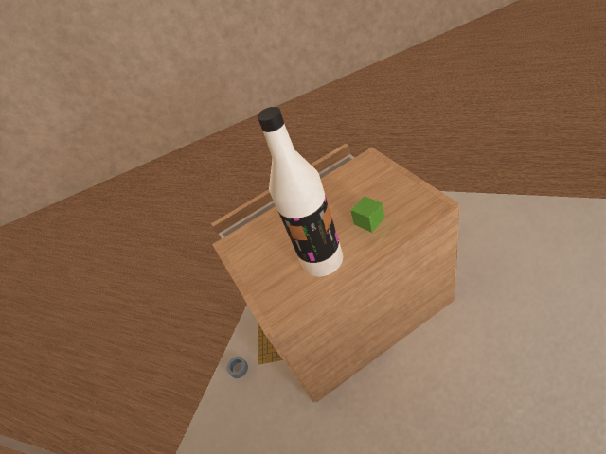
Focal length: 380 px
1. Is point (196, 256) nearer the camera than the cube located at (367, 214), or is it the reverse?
cube located at (367, 214)
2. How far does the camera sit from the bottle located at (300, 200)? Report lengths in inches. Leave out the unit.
20.9
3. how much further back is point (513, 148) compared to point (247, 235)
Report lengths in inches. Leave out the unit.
54.6
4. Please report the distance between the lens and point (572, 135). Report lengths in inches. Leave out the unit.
83.2
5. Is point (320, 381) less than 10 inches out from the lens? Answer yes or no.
No.
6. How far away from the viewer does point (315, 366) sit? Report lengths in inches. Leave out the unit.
29.4
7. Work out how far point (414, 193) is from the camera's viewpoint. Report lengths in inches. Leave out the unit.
29.0
